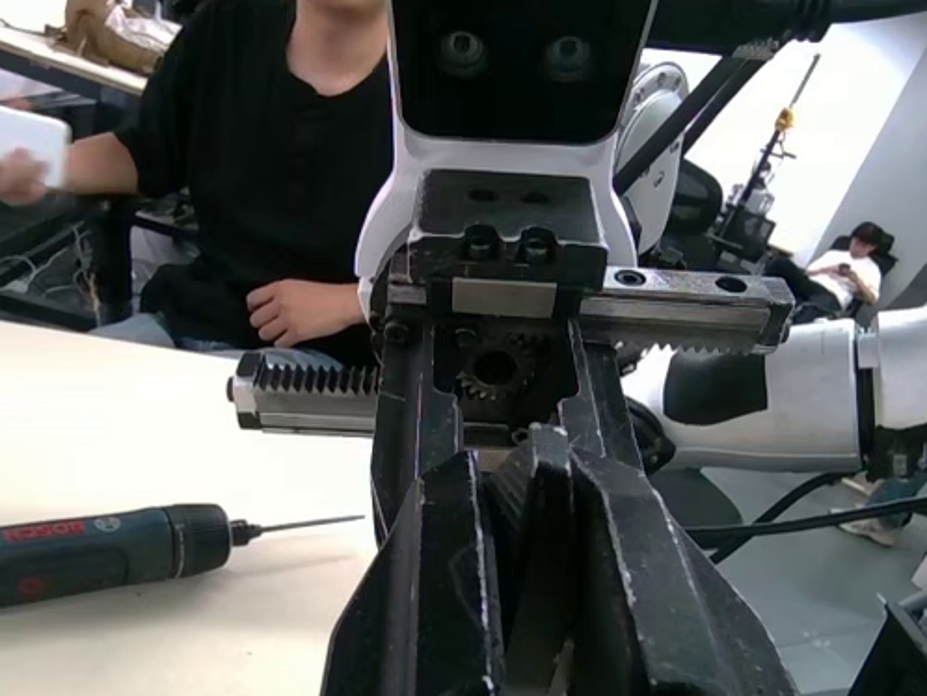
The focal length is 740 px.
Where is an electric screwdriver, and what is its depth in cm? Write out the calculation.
Location: (34, 561)
Endpoints: (105, 516), (115, 585)
Span in the image = sqrt((115 - 105)^2 + (585 - 516)^2) = 70 px
True span: about 3.4 cm
Depth = focal length * true span / span in the image = 740 * 3.4 / 70 = 35.9 cm
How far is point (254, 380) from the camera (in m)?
0.152
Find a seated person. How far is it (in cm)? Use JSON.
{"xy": [239, 133], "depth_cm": 93.5}
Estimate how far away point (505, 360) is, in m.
0.138
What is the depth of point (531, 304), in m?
0.132
